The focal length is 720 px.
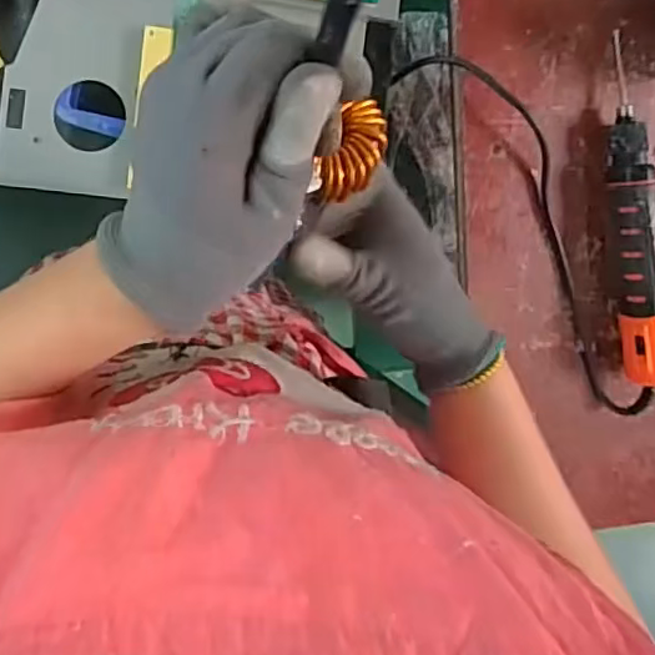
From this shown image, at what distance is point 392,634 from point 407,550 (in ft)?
0.088

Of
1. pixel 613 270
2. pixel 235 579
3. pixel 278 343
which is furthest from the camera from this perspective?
pixel 613 270

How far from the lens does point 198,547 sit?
221mm

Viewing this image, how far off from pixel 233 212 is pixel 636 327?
1.711 feet

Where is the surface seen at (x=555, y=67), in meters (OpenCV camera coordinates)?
(0.201, -0.235, 0.640)

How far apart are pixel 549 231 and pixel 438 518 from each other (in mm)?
461

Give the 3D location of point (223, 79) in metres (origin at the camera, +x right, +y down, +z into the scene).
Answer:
(-0.035, -0.084, 0.230)

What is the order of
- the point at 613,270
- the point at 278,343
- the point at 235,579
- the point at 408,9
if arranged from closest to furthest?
the point at 235,579 < the point at 278,343 < the point at 613,270 < the point at 408,9

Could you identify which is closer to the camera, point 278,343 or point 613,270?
point 278,343

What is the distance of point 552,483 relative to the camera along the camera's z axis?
0.423m

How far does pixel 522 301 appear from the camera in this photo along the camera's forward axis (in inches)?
26.43

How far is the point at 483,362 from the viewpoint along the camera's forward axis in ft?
1.337

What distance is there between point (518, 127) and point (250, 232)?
1.485 ft

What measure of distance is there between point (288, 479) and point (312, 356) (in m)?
0.247

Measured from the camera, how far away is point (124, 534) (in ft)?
0.704

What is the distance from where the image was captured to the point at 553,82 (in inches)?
25.23

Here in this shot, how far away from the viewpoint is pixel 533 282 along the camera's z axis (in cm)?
67.1

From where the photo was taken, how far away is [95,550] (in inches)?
8.24

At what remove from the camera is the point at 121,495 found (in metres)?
0.222

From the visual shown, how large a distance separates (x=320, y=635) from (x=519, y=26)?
1.835 ft

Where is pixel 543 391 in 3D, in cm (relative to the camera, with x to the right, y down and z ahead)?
(18.8, 5.0, 69.3)

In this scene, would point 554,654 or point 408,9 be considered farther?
point 408,9
